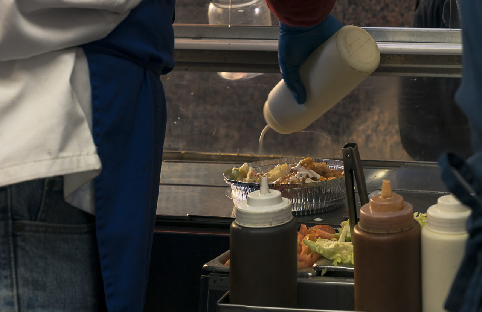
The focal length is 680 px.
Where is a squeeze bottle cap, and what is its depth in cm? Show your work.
Location: (263, 208)
Endpoints: (236, 213), (290, 203)
Apparent size = √((290 − 236)² + (213 − 203)²) = 55 px
Real size ≈ 6.1 cm
Depth = focal length × real size ÷ apparent size = 680 × 6.1 ÷ 55 = 75.4 cm
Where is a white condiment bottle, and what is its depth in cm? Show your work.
Location: (323, 80)
Endpoints: (271, 127), (370, 36)
Apparent size = √((370 − 271)² + (127 − 36)²) = 134 px
Real size ≈ 20.8 cm
Depth = focal length × real size ÷ apparent size = 680 × 20.8 ÷ 134 = 105.6 cm
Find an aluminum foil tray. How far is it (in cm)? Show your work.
Location: (297, 191)
Endpoints: (225, 180), (345, 192)
Apparent size = √((345 − 225)² + (192 − 180)²) = 121 px
Real size ≈ 20.7 cm
Depth = focal length × real size ÷ apparent size = 680 × 20.7 ÷ 121 = 116.3 cm
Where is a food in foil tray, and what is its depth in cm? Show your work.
Location: (287, 172)
Endpoints: (224, 175), (343, 171)
Apparent size = √((343 − 224)² + (175 − 171)²) = 119 px
Real size ≈ 21.4 cm
Depth = focal length × real size ÷ apparent size = 680 × 21.4 ÷ 119 = 122.3 cm
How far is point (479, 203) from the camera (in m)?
0.607
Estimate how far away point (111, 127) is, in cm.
80.4
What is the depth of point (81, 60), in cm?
79.0
